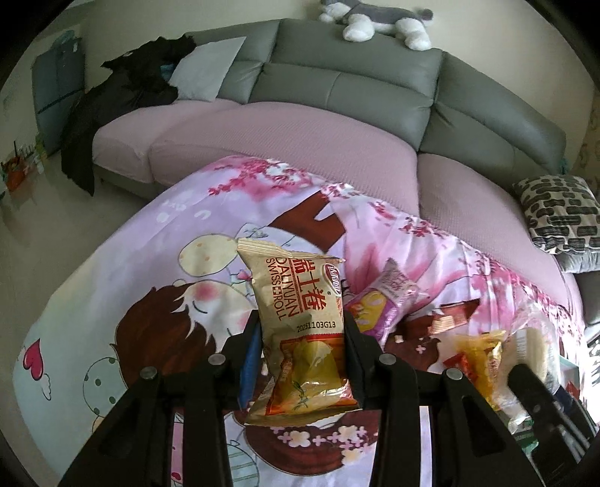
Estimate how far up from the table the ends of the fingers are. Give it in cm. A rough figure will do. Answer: The tips are 7 centimeters up.
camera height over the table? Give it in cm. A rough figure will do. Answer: It's 19 centimeters up.
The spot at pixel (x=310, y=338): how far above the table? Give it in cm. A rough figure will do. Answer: It's 10 centimeters up.
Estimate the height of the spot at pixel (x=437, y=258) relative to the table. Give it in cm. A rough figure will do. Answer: Its height is 0 centimeters.
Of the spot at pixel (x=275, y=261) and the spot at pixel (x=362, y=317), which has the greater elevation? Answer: The spot at pixel (x=275, y=261) is higher.
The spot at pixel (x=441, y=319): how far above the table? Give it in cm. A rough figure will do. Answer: It's 3 centimeters up.
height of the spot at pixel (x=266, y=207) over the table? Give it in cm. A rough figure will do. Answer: Its height is 0 centimeters.
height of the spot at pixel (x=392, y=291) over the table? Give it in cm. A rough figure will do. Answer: It's 3 centimeters up.
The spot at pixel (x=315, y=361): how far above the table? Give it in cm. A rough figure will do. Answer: Its height is 10 centimeters.
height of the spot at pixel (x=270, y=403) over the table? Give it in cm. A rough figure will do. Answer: Its height is 8 centimeters.
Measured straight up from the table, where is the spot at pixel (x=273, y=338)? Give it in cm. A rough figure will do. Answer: Its height is 9 centimeters.
